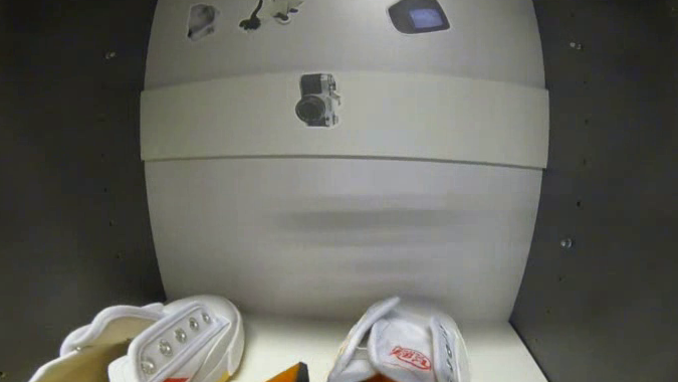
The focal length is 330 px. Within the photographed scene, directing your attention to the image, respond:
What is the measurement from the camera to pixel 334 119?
0.23 m

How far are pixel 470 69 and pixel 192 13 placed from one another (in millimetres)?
238

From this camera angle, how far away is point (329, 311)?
25.9 centimetres

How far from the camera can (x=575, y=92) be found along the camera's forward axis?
170 mm

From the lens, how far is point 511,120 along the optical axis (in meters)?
0.21

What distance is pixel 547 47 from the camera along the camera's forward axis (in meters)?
0.19

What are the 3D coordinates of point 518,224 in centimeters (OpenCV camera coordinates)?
(14.0, 2.6, 22.7)

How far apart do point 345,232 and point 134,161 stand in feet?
0.63

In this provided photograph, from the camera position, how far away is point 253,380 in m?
0.18

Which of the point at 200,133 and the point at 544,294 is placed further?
the point at 200,133

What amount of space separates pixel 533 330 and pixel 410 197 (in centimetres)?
15.6

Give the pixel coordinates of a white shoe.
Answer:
(413, 355)

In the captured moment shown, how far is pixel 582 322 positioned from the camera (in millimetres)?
144

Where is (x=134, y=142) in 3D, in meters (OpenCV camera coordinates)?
(-0.173, -0.054, 0.241)

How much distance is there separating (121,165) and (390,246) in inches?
8.98

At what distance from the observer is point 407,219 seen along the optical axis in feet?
0.77

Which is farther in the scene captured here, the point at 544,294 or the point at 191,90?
the point at 191,90
